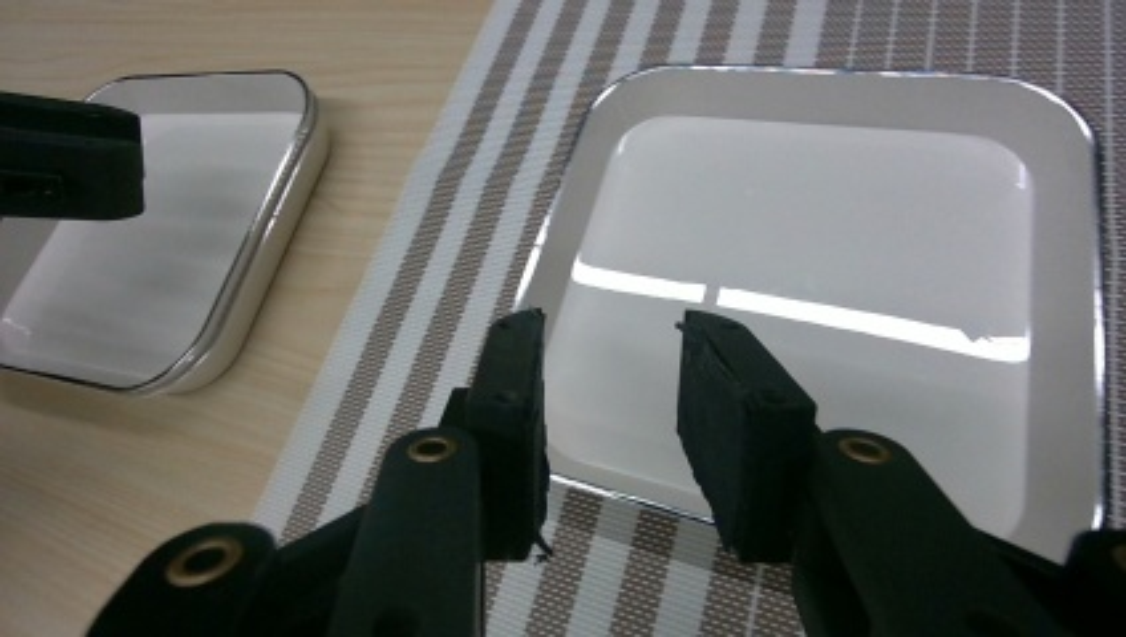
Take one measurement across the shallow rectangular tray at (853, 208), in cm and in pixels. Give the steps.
Actual size ≈ 16.5 cm
Edges: (519, 301), (1097, 320)
Size in pixels = sqrt((1097 - 519)^2 + (320 - 301)^2) = 578 px
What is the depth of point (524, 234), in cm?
21.8
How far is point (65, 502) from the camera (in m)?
0.222
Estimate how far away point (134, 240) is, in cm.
27.0
